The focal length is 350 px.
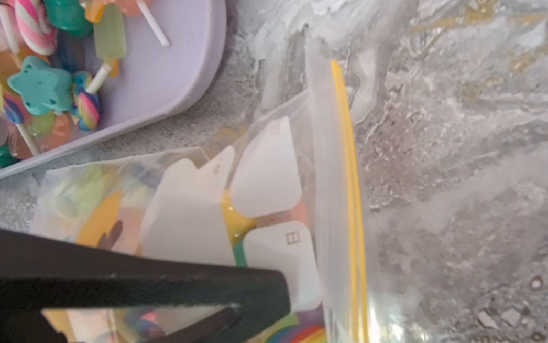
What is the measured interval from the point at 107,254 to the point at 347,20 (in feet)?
0.312

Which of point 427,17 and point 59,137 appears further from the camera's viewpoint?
point 59,137

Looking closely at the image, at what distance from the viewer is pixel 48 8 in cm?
18.5

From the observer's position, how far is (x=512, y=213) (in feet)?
0.290

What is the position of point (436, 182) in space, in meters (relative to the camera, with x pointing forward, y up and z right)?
(0.102, -0.003, 0.051)

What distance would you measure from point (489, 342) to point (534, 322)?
15 millimetres

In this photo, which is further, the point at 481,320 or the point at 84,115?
the point at 84,115

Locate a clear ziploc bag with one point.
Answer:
(327,214)

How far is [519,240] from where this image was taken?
8.7 centimetres

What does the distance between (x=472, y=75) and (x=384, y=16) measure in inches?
1.33

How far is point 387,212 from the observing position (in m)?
0.113

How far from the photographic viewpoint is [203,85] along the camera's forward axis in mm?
147

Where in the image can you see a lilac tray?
[193,52]

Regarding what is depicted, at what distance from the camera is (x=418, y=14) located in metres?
0.103

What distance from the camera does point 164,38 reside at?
0.168 metres

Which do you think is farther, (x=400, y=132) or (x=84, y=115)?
(x=84, y=115)

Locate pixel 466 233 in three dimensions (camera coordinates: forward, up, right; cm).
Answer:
(9.7, -1.8, 5.9)

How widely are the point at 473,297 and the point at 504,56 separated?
2.65 inches

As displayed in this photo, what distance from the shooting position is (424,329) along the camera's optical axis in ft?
0.351
